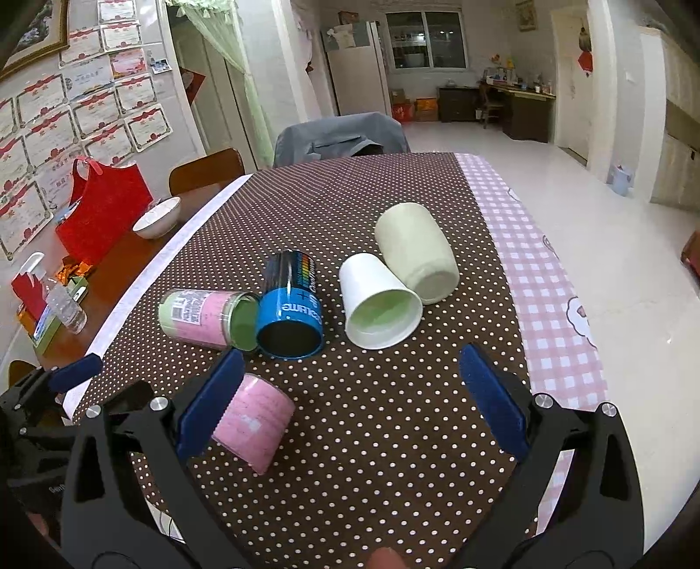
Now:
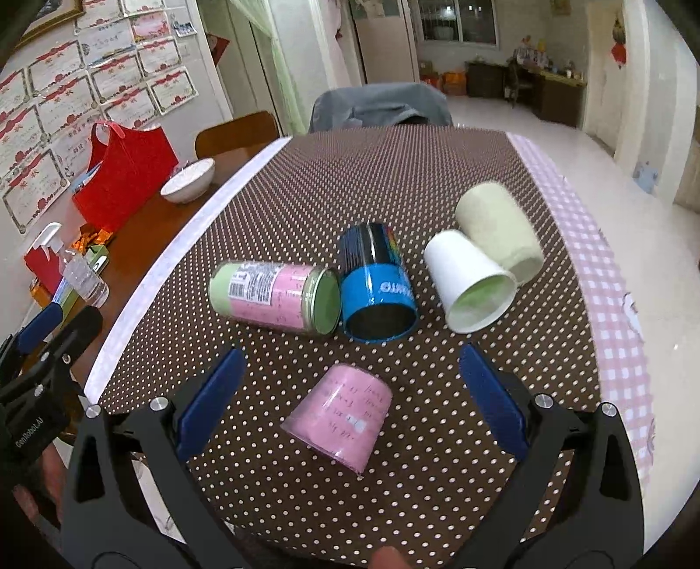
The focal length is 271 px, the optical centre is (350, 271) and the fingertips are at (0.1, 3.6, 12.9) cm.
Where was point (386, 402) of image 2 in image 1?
[282, 408]
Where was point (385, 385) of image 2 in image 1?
[283, 394]
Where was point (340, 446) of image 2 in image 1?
[237, 442]
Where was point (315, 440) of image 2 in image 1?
[220, 438]
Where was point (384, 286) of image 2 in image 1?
[285, 307]
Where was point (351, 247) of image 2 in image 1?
[267, 272]
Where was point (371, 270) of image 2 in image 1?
[279, 292]
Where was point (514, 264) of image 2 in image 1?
[420, 279]
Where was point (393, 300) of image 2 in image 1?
[292, 318]
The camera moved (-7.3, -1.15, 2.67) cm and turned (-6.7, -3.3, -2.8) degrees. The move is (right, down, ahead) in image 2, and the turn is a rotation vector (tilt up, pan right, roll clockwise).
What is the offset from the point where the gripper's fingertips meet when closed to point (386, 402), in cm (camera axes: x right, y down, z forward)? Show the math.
Same point in image 1: (282, 408)
Lens distortion: too large to triangulate
Depth by eye ≈ 18.4 cm
Right of the camera ≈ 2.7 cm
Down from the camera ≈ 9.8 cm
From the fingertips = (right, down, depth) - fingertips = (2.7, 9.8, 18.4) - (0.1, 3.6, 12.9) = (2.6, 6.2, 5.5) cm
If I closed now, would that point be between the fingertips? no
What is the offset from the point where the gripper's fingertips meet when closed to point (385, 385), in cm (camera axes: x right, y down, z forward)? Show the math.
Same point in image 1: (283, 394)
Lens distortion: too large to triangulate
Depth by eye ≈ 18.6 cm
Right of the camera ≈ 2.6 cm
Down from the camera ≈ 8.4 cm
From the fingertips = (right, down, depth) - fingertips = (2.6, 8.4, 18.6) - (0.1, 3.6, 12.9) = (2.5, 4.8, 5.7) cm
If I closed now, would that point be between the fingertips? no
